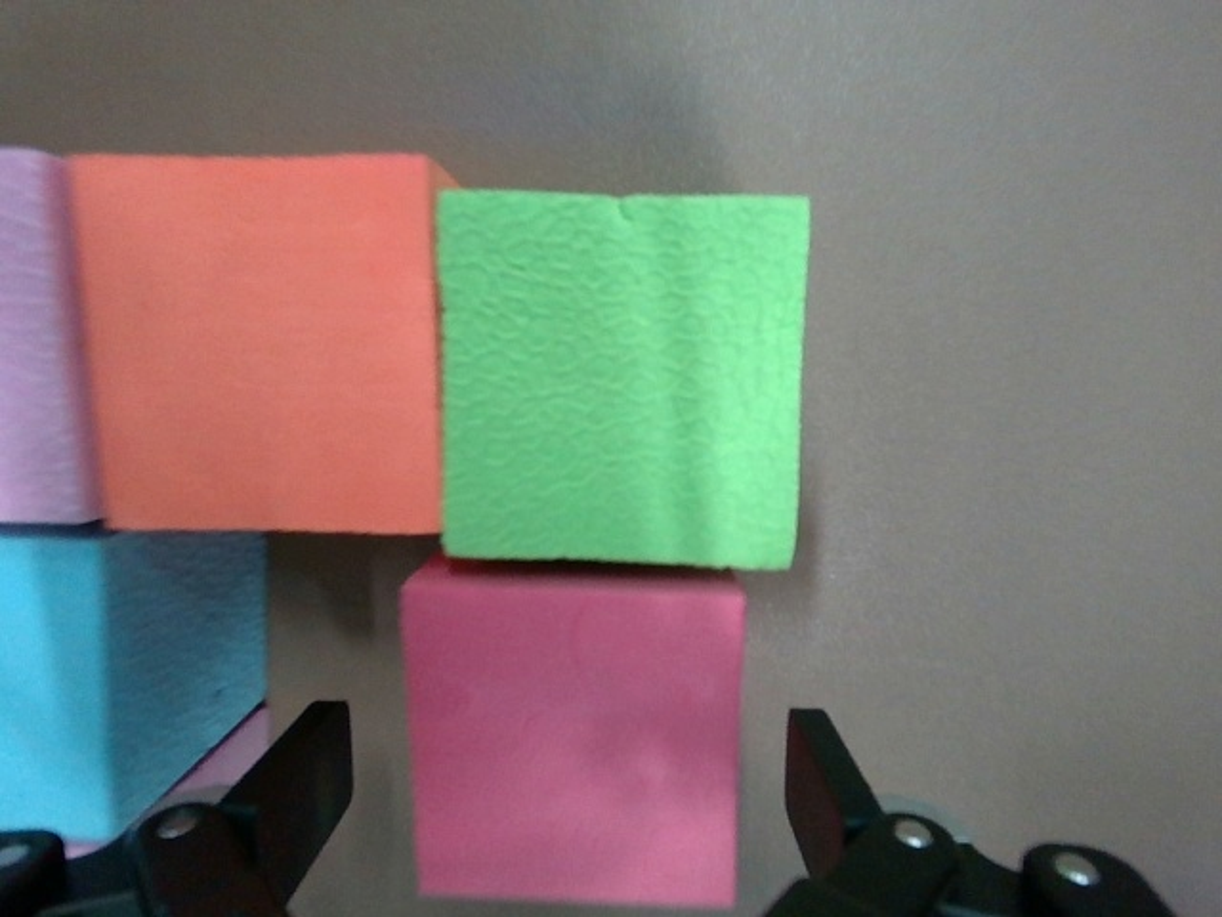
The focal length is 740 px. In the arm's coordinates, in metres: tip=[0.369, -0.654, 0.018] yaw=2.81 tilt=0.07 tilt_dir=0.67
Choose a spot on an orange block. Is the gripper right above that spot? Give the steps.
Orange block: pixel (258, 346)
Going straight down, the gripper lands at: (570, 746)
Error right in the picture ~ -0.045 m
Error up in the picture ~ 0.088 m
Picture right, in the arm's axes = (cos(yaw), sin(yaw)) = (cos(2.81), sin(2.81)) = (-0.946, 0.326)
Picture up, in the arm's axes = (-sin(yaw), cos(yaw)) = (-0.326, -0.946)
Move = error right * picture right + error up * picture up = -0.045 * (-0.946, 0.326) + 0.088 * (-0.326, -0.946) = (0.014, -0.098) m
Goal = tip + move = (0.369, -0.654) + (0.014, -0.098) = (0.383, -0.752) m
Length of the move = sqrt(0.014**2 + (-0.098)**2) = 0.099 m
Lined up (within 0.02 m)? 0.099 >= 0.02, so no
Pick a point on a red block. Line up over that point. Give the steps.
Red block: pixel (573, 734)
Going straight down, the gripper lands at: (570, 746)
Error right in the picture ~ 0.005 m
Error up in the picture ~ 0.020 m
Picture right, in the arm's axes = (cos(yaw), sin(yaw)) = (cos(2.81), sin(2.81)) = (-0.946, 0.326)
Picture up, in the arm's axes = (-sin(yaw), cos(yaw)) = (-0.326, -0.946)
Move = error right * picture right + error up * picture up = 0.005 * (-0.946, 0.326) + 0.020 * (-0.326, -0.946) = (-0.011, -0.017) m
Goal = tip + move = (0.369, -0.654) + (-0.011, -0.017) = (0.358, -0.671) m
Length of the move = sqrt((-0.011)**2 + (-0.017)**2) = 0.02025 m
Lined up before the move (within 0.02 m)? 0.02025 >= 0.02, so no
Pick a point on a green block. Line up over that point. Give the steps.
Green block: pixel (623, 375)
Going straight down, the gripper lands at: (570, 746)
Error right in the picture ~ 0.014 m
Error up in the picture ~ 0.082 m
Picture right, in the arm's axes = (cos(yaw), sin(yaw)) = (cos(2.81), sin(2.81)) = (-0.946, 0.326)
Picture up, in the arm's axes = (-sin(yaw), cos(yaw)) = (-0.326, -0.946)
Move = error right * picture right + error up * picture up = 0.014 * (-0.946, 0.326) + 0.082 * (-0.326, -0.946) = (-0.040, -0.073) m
Goal = tip + move = (0.369, -0.654) + (-0.040, -0.073) = (0.329, -0.727) m
Length of the move = sqrt((-0.040)**2 + (-0.073)**2) = 0.083 m
Lined up before the move (within 0.02 m)? 0.083 >= 0.02, so no
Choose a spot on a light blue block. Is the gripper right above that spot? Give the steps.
Light blue block: pixel (125, 677)
Going straight down, the gripper lands at: (570, 746)
Error right in the picture ~ -0.080 m
Error up in the picture ~ 0.029 m
Picture right, in the arm's axes = (cos(yaw), sin(yaw)) = (cos(2.81), sin(2.81)) = (-0.946, 0.326)
Picture up, in the arm's axes = (-sin(yaw), cos(yaw)) = (-0.326, -0.946)
Move = error right * picture right + error up * picture up = -0.080 * (-0.946, 0.326) + 0.029 * (-0.326, -0.946) = (0.066, -0.054) m
Goal = tip + move = (0.369, -0.654) + (0.066, -0.054) = (0.435, -0.708) m
Length of the move = sqrt(0.066**2 + (-0.054)**2) = 0.085 m
Lined up (within 0.02 m)? 0.085 >= 0.02, so no
